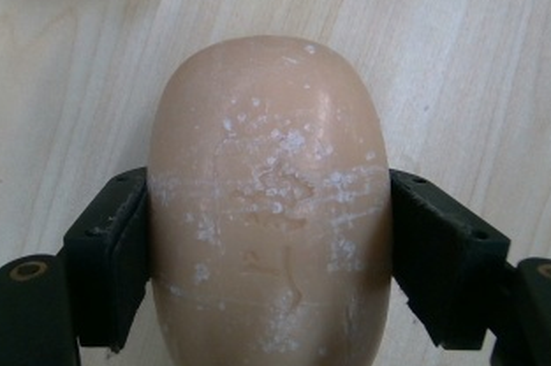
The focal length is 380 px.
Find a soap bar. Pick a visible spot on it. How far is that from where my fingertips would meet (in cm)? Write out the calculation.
Where the fingertips would meet: pixel (267, 192), depth ≈ 11.2 cm
Soap bar: pixel (266, 168), depth ≈ 7.2 cm
Forward = object depth - fingertip depth = 7.2 - 11.2 = -4.0 cm
Right of the fingertips ≈ -0.4 cm
Down from the fingertips ≈ -0.7 cm
Total distance = √(forward² + right² + down²) = √((-4.0)² + (-0.4)² + (-0.7)²) = 4.1 cm
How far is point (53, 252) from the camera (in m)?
0.13
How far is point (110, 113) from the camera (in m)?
0.13
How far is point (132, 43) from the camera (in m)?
0.13
